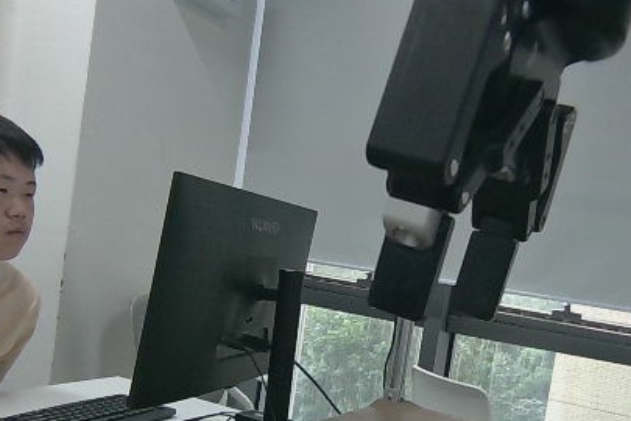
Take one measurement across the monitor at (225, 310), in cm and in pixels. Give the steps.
Actual size ≈ 31.4 cm
Edges: (212, 390), (247, 190)
Size in the image = √((247 − 212)² + (390 − 190)²) = 203 px
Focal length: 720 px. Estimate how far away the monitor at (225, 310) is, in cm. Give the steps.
Distance = focal length × actual size ÷ size in the image = 720 × 31.4 ÷ 203 = 111.4 cm
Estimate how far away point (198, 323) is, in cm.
104.6
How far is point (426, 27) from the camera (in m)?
0.23
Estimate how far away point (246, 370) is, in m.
1.23
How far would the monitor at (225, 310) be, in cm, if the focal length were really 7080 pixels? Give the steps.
Distance = focal length × actual size ÷ size in the image = 7080 × 31.4 ÷ 203 = 1095.1 cm
